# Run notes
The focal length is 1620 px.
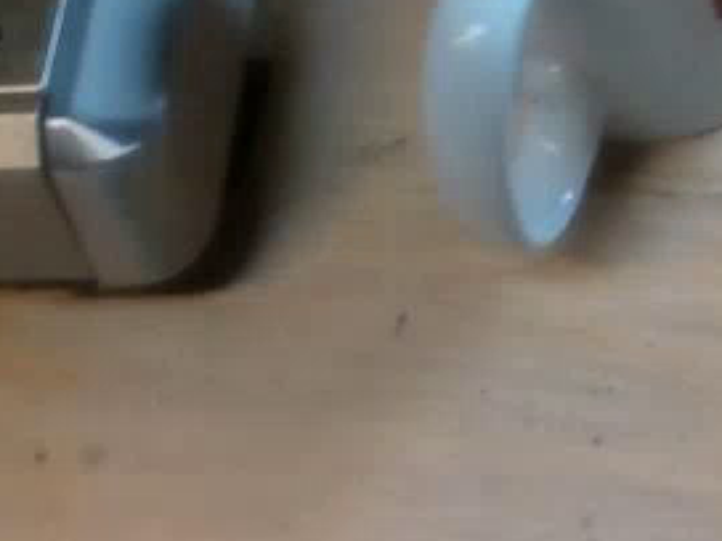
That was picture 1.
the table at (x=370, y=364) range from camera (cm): 33.4
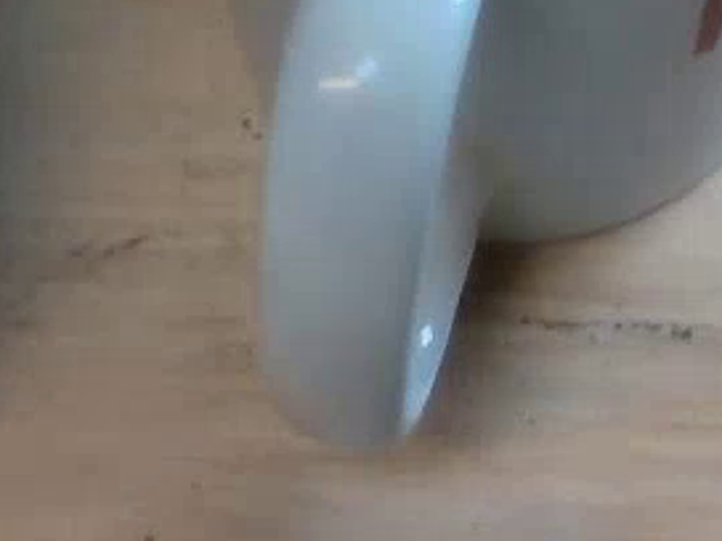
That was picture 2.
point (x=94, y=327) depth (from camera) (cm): 23.0
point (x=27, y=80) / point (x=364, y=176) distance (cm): 11.2
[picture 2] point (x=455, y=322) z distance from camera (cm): 22.7
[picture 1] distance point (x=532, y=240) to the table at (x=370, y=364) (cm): 5.1
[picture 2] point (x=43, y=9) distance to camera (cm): 25.6
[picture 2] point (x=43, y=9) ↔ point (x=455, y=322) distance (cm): 8.6
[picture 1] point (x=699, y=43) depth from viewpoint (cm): 30.6
